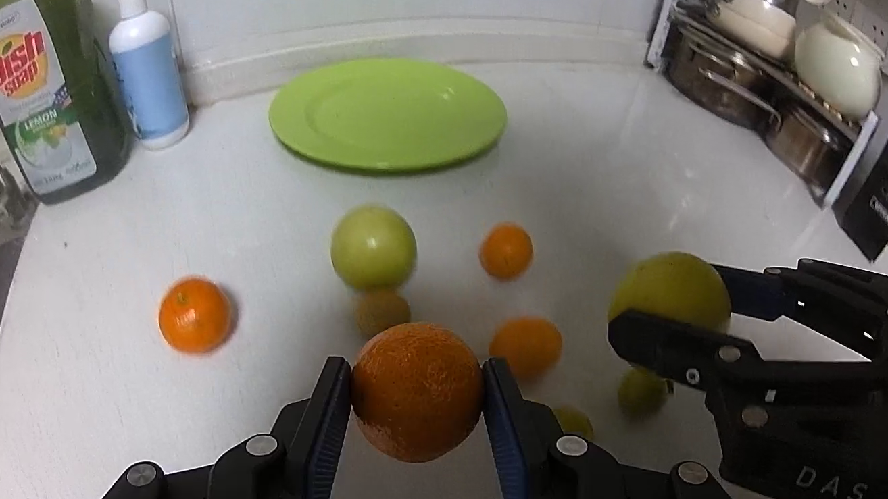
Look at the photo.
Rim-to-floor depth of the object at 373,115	0.016 m
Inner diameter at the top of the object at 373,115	0.196 m
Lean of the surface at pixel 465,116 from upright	74°
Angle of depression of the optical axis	46°
